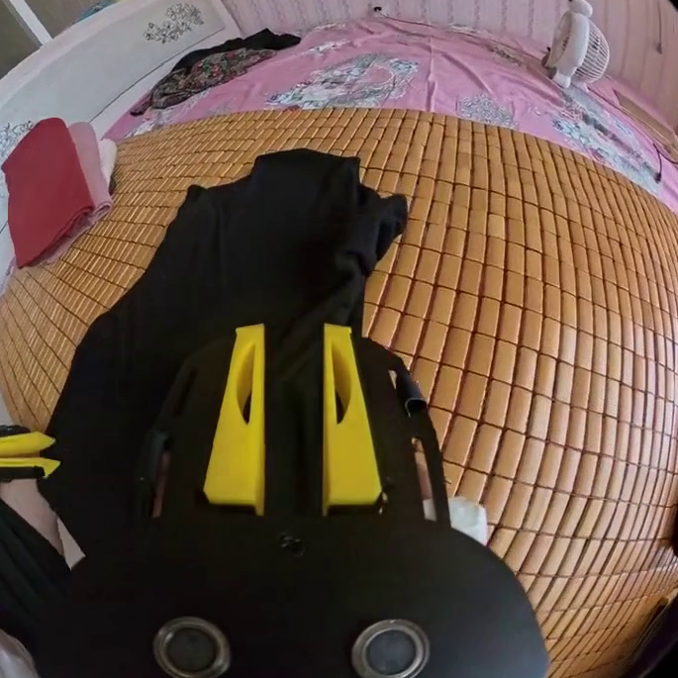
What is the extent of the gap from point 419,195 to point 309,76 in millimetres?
509

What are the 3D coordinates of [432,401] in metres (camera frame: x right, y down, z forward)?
(0.076, 0.050, 0.218)

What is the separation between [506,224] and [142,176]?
2.108ft

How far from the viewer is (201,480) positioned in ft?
0.188

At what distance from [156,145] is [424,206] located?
64.1 centimetres

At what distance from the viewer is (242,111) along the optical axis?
45.1cm

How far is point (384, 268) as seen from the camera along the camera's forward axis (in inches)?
10.51

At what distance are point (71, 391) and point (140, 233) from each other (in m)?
0.262

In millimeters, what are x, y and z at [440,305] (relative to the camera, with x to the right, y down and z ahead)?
(93, -30, 246)

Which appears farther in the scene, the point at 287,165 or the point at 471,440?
the point at 287,165

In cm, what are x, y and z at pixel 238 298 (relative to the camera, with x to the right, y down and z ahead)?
(-10.2, -4.1, 26.7)

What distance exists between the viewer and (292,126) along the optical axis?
0.392 metres

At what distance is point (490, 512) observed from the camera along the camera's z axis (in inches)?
7.04

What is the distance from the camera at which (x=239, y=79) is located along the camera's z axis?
1.773 feet

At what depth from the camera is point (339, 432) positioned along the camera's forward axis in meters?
0.074

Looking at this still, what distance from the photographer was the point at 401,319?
0.247m

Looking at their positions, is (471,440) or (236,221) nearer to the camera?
(471,440)

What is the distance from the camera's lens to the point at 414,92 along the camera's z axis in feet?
1.277

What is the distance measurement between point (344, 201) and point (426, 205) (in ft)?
0.302

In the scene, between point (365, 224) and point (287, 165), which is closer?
point (365, 224)

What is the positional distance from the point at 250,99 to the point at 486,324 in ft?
2.175

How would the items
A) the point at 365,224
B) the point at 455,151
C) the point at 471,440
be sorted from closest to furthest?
the point at 471,440 < the point at 365,224 < the point at 455,151

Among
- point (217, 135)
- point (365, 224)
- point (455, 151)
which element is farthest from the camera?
point (217, 135)
